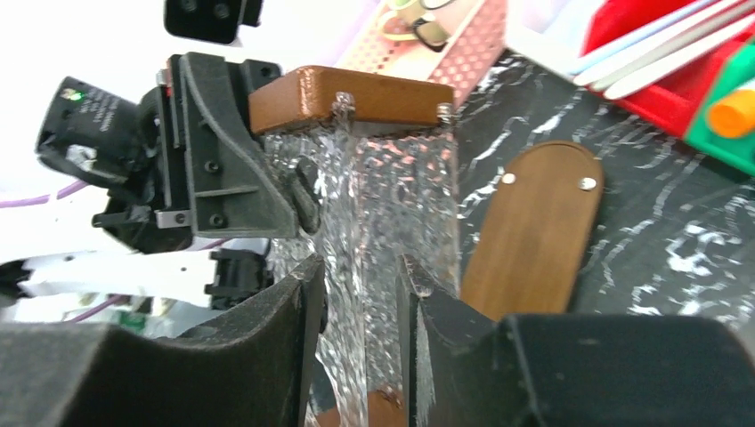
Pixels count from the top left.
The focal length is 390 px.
Operator check: the orange cap @ (732, 116) left or right of TCP? Tell me briefly.
right
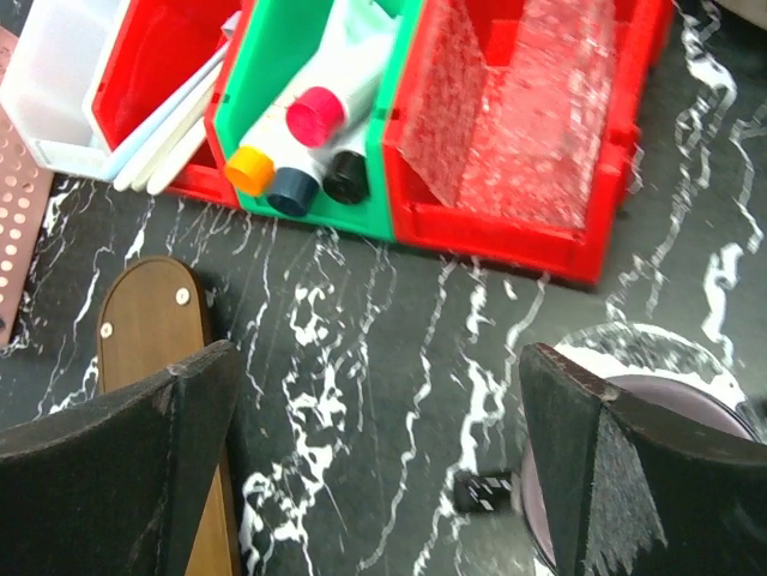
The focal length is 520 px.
Operator check: the bins @ (494, 223) left or right of TCP? Tell me briefly.
right
